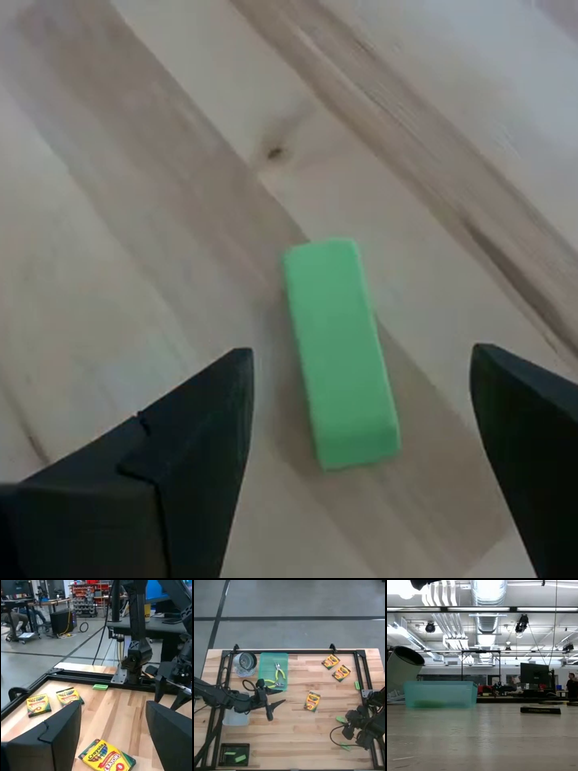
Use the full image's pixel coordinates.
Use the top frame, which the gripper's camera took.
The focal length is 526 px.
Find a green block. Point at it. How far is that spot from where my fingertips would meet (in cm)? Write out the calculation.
Where the fingertips would meet: at (373, 375), depth ~ 10.9 cm
Green block: at (339, 353), depth ~ 14.0 cm
Forward = object depth - fingertip depth = 14.0 - 10.9 = 3.1 cm
Right of the fingertips ~ -0.6 cm
Down from the fingertips ~ 0.0 cm
Straight-line distance = sqrt(forward**2 + right**2 + down**2) = sqrt(3.1**2 + (-0.6)**2 + 0.0**2) = 3.2 cm
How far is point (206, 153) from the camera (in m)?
0.162
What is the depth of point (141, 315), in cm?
15.0
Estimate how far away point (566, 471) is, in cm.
7.8
